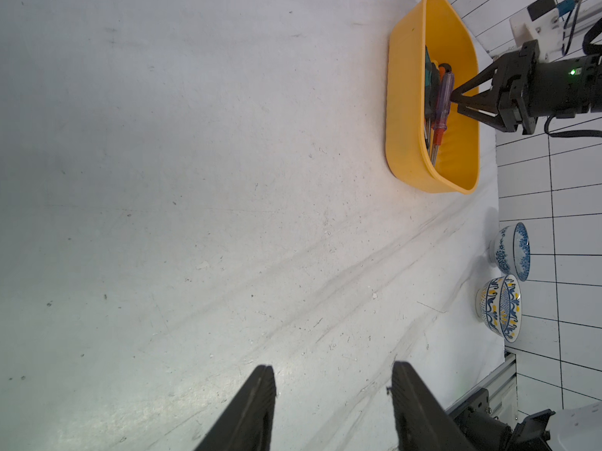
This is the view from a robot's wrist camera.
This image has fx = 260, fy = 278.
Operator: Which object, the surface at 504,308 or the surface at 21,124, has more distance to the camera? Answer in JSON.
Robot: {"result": "surface at 504,308"}
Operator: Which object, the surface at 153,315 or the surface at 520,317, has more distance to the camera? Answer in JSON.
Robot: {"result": "surface at 520,317"}
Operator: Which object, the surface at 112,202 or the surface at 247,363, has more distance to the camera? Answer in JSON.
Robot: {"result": "surface at 247,363"}
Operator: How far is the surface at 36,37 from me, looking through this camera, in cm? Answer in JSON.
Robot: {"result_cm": 16.3}
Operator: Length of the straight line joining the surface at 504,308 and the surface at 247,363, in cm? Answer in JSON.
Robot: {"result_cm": 49.3}
